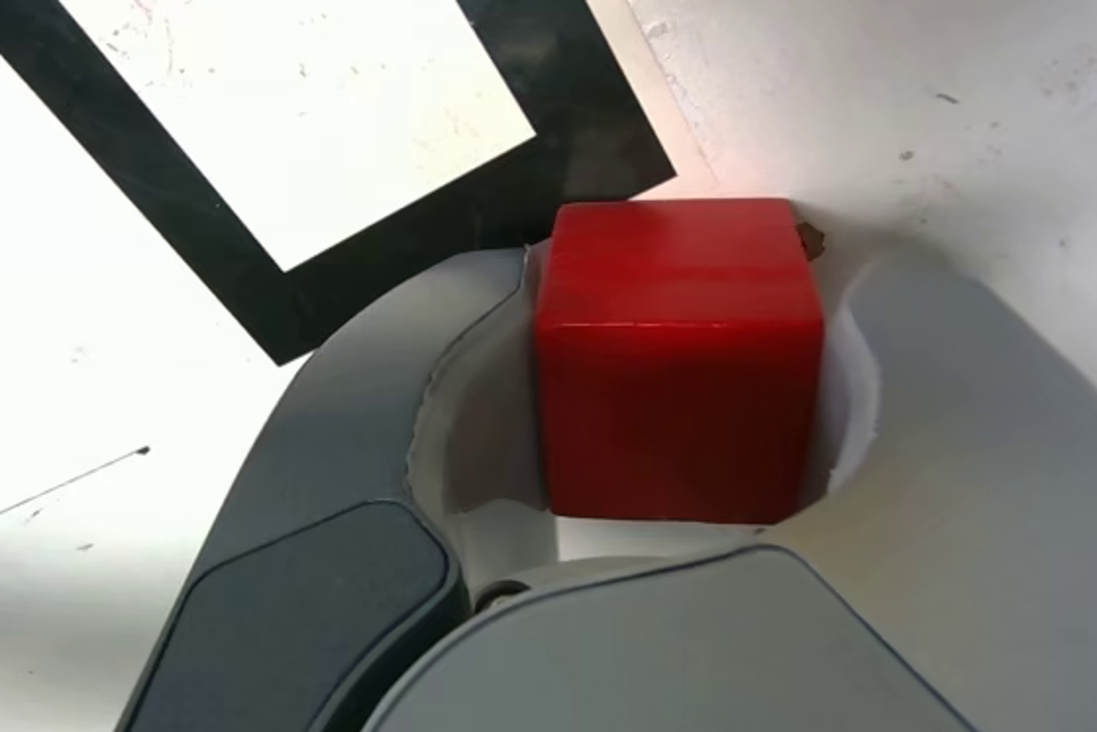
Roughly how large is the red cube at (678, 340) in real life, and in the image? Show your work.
Actual size ≈ 5.2 cm
Opposite edges: (678, 203), (678, 519)
Size in pixels = 519 − 203 = 316 px
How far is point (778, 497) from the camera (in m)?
0.113
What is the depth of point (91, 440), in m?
0.195
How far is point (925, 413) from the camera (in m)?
0.075
